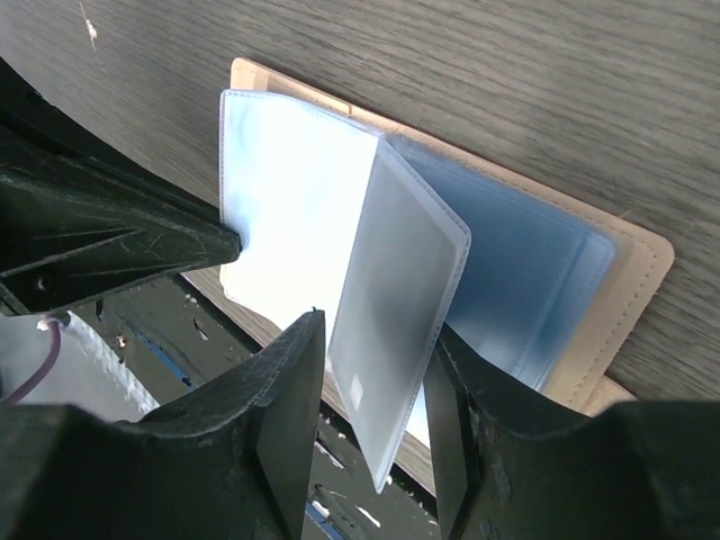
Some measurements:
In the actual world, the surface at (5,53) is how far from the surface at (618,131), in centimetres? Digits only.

38.9

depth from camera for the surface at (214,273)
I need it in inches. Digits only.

9.6

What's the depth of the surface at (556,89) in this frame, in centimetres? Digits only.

11.9

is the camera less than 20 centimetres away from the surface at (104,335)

no

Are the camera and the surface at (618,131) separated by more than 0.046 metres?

yes

